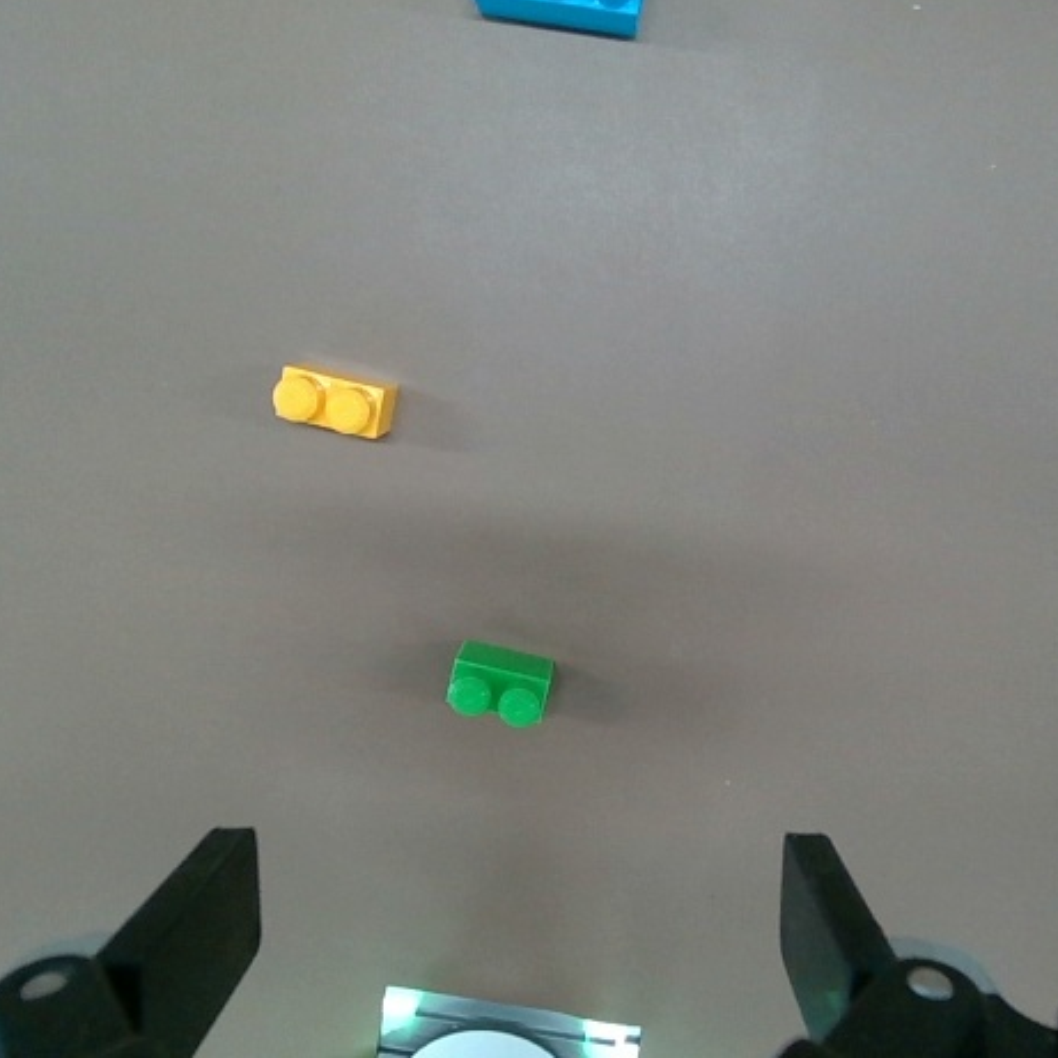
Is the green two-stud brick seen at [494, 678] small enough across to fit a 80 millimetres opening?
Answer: Yep.
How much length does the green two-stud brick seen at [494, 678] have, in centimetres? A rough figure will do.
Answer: 6
